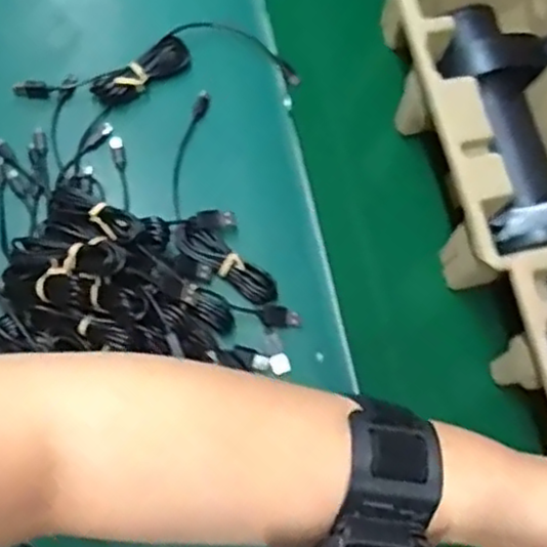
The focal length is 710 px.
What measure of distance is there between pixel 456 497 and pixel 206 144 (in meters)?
0.40

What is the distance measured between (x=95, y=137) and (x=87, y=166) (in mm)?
27

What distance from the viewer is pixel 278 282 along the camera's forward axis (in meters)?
0.57

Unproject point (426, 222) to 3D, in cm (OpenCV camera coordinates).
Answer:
(13.1, -4.4, 63.4)

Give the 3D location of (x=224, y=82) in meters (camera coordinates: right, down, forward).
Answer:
(-0.043, -0.165, 0.616)

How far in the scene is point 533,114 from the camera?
0.56m

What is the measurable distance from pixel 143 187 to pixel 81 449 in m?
0.37

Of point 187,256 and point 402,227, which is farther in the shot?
point 402,227

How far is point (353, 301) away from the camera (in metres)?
0.65

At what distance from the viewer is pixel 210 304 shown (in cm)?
53.5

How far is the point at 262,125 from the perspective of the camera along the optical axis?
1.997 ft

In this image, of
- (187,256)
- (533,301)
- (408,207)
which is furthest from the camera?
(408,207)

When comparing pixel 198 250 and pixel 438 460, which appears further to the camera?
pixel 198 250

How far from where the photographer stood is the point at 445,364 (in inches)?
25.22

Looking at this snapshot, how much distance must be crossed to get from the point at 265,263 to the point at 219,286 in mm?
42

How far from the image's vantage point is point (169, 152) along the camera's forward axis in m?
0.59

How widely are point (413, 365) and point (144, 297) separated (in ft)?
0.87

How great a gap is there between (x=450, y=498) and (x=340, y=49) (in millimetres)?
505

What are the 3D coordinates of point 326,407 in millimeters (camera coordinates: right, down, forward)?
(20, 52, 282)

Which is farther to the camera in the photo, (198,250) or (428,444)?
(198,250)

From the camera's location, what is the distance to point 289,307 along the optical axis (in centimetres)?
56.4

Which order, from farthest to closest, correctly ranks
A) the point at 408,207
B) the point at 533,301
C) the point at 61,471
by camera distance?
the point at 408,207, the point at 533,301, the point at 61,471

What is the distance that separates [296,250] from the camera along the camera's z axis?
1.889 feet
